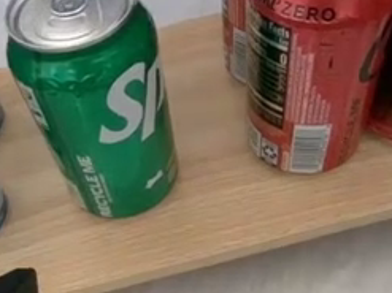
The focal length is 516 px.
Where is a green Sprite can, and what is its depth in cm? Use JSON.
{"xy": [94, 92], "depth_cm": 20.4}
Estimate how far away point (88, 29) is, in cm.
19.5
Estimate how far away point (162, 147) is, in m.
0.255
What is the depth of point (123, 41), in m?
0.199
